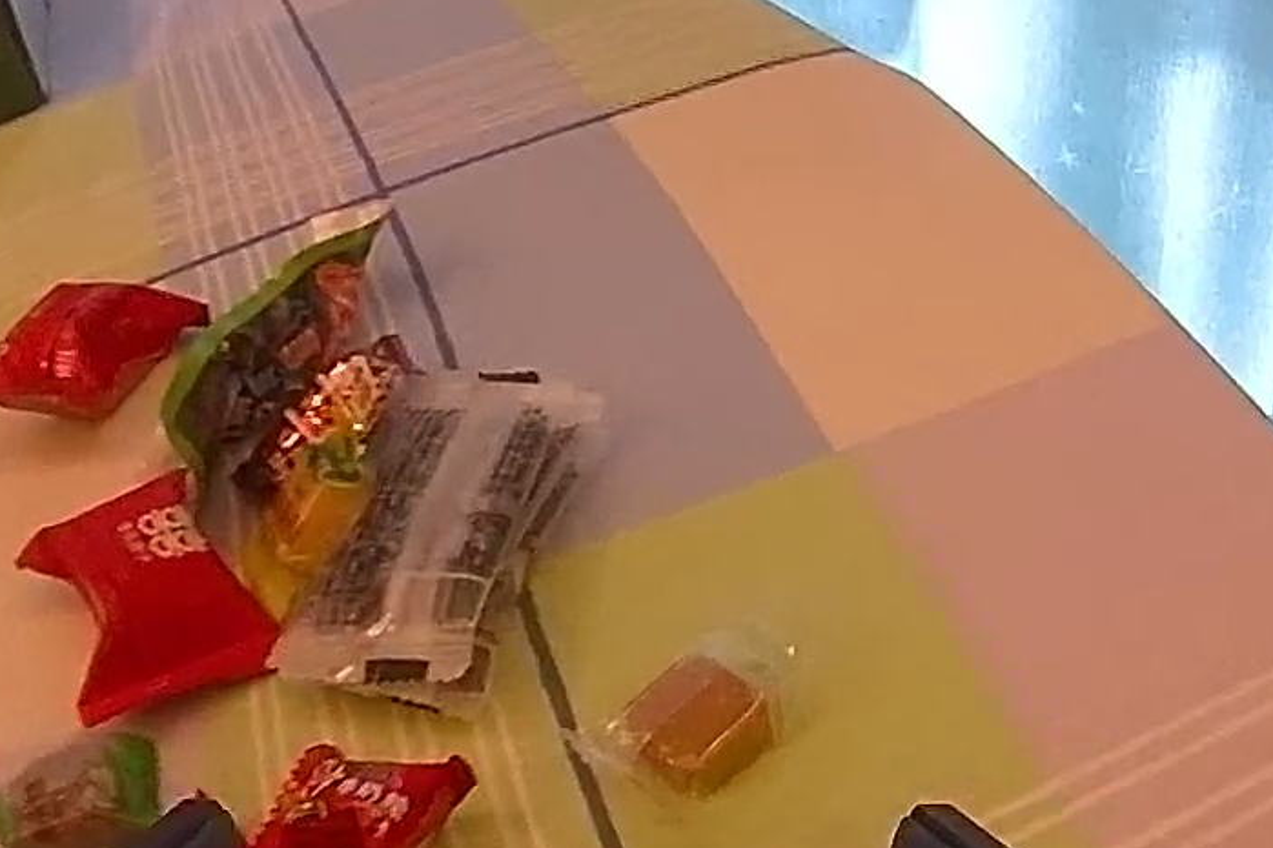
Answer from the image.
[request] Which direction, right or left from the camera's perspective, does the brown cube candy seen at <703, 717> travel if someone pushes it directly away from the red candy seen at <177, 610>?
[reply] right
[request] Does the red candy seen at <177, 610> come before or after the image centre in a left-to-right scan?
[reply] before
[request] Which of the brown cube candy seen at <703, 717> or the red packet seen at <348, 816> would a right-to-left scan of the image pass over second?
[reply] the red packet
